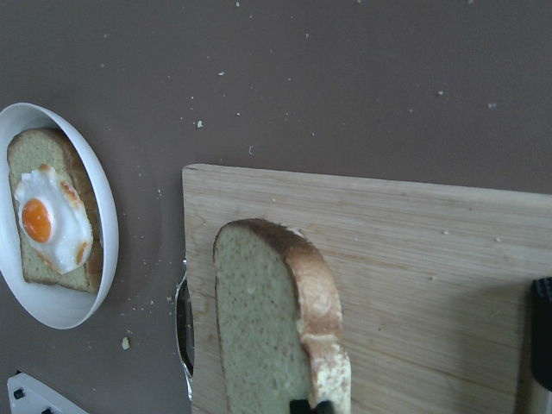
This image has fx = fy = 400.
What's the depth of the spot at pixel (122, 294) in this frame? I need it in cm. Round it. approx. 35 cm
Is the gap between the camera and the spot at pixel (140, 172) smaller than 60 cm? yes
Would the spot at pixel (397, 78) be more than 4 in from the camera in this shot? yes
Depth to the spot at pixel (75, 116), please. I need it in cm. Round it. approx. 34 cm
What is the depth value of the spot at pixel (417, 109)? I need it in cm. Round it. approx. 19 cm
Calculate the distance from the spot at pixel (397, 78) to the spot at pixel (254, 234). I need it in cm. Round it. approx. 10 cm
